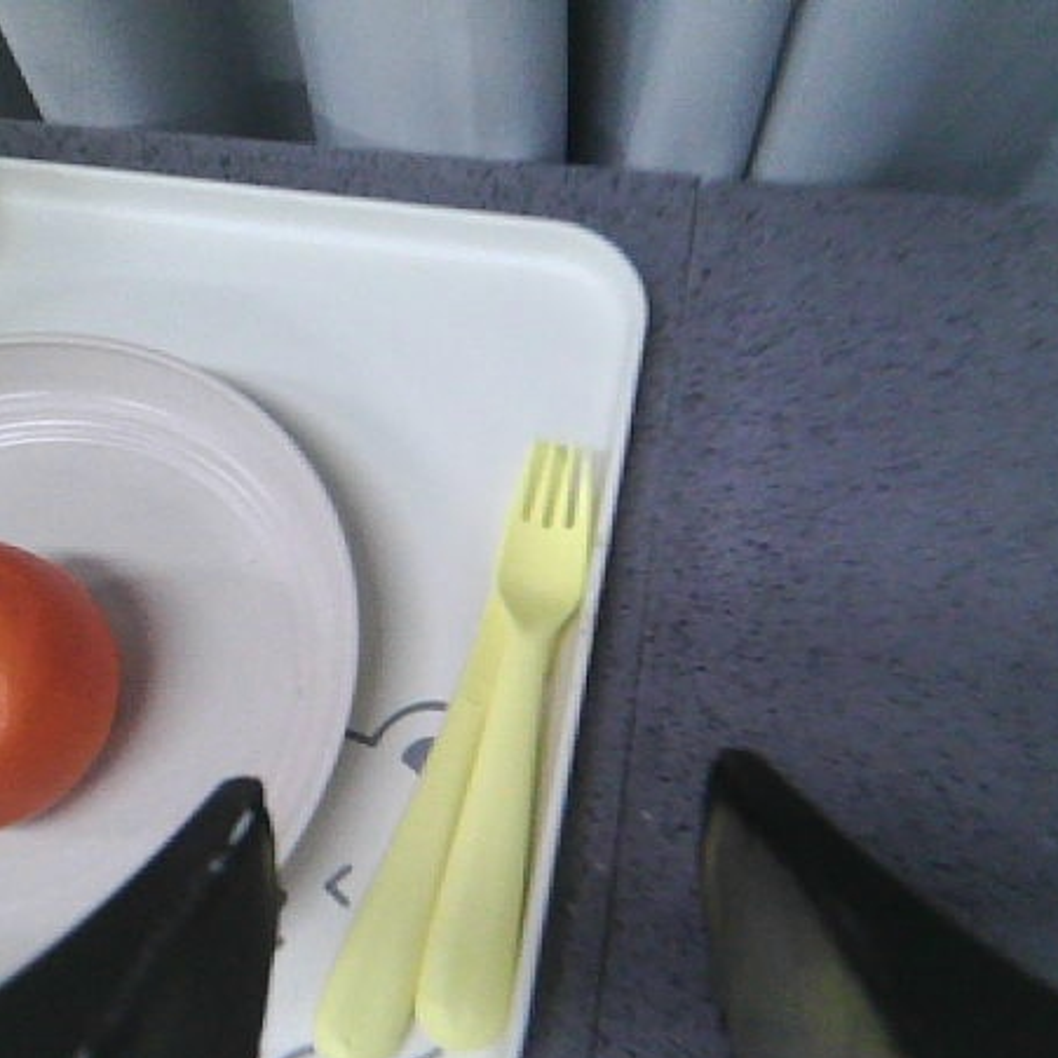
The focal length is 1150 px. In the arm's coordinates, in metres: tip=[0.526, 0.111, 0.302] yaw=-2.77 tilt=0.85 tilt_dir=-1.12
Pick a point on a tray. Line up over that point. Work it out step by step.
Tray: at (421, 341)
Where the gripper would land: (574, 1027)
Error right in the picture ≈ -0.037 m
Error up in the picture ≈ 0.196 m
Picture right, in the arm's axes = (cos(yaw), sin(yaw)) = (cos(-2.77), sin(-2.77)) = (-0.932, -0.363)
Picture up, in the arm's axes = (-sin(yaw), cos(yaw)) = (0.363, -0.932)
Move = error right * picture right + error up * picture up = -0.037 * (-0.932, -0.363) + 0.196 * (0.363, -0.932) = (0.106, -0.169) m
Target = tip + move = (0.526, 0.111) + (0.106, -0.169) = (0.632, -0.058) m
Distance to move = sqrt(0.106^2 + (-0.169)^2) = 0.199 m
Lined up already (within 0.02 m)? 0.199 >= 0.02, so no
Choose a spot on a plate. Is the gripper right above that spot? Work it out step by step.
Plate: at (102, 456)
Where the gripper would land: (574, 1027)
Error right in the picture ≈ -0.133 m
Error up in the picture ≈ 0.159 m
Picture right, in the arm's axes = (cos(yaw), sin(yaw)) = (cos(-2.77), sin(-2.77)) = (-0.932, -0.363)
Picture up, in the arm's axes = (-sin(yaw), cos(yaw)) = (0.363, -0.932)
Move = error right * picture right + error up * picture up = -0.133 * (-0.932, -0.363) + 0.159 * (0.363, -0.932) = (0.182, -0.100) m
Target = tip + move = (0.526, 0.111) + (0.182, -0.100) = (0.708, 0.011) m
Distance to move = sqrt(0.182^2 + (-0.100)^2) = 0.208 m
Lined up (within 0.02 m)? 0.208 >= 0.02, so no
